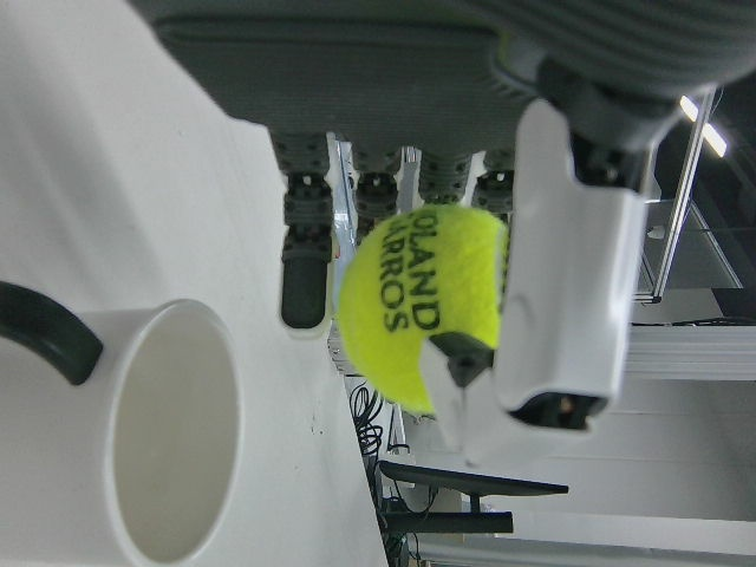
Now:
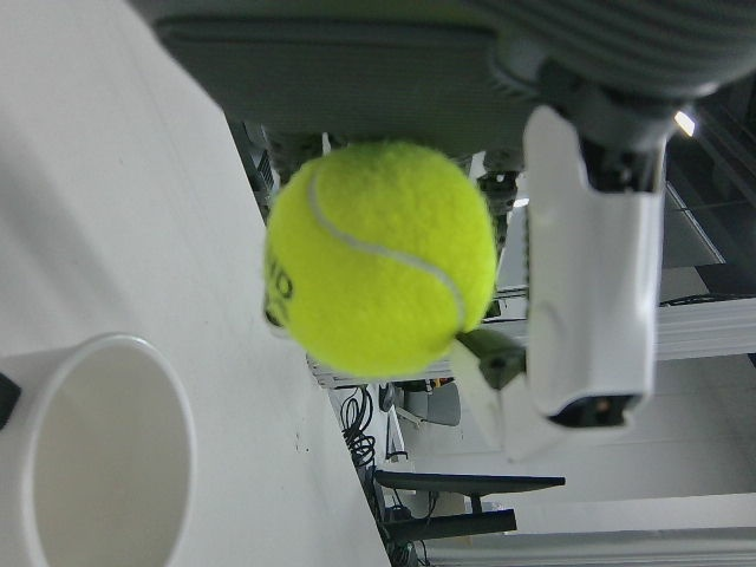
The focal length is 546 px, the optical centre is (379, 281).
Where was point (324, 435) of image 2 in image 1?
[336, 420]
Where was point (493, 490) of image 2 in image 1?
[493, 492]
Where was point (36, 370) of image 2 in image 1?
[119, 327]
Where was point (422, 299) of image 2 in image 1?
hidden
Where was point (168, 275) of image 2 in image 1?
[212, 249]
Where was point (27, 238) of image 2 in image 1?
[94, 200]
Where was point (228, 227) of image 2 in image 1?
[269, 207]
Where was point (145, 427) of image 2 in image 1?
[198, 392]
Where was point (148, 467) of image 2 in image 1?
[197, 431]
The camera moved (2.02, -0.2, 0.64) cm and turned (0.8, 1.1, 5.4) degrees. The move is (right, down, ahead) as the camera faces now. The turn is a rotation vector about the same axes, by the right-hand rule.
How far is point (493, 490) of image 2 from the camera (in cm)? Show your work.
Same point in image 1: (493, 492)
Lens distortion: small
Without the rotation = (493, 492) rotated by (-0.8, -1.1, -5.4) degrees = (502, 489)
Parallax in x = 502 − 493 = 9 px, too small to triangulate
Depth ≈ 98.1 cm
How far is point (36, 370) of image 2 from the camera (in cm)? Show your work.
Same point in image 1: (119, 327)
Lens distortion: small
Without the rotation = (119, 327) rotated by (-0.8, -1.1, -5.4) degrees = (112, 360)
Parallax in x = 112 − 36 = 76 px
Pixels from centre = 112 − 379 = -267 px
Depth = (focal length × move right − pixels from centre × move ahead) ÷ parallax = (546 × 2.02 − (-267) × 0.64) ÷ 76 = (1102.92 − (-170.88)) ÷ 76 = 1273.8 ÷ 76 = 16.8 cm
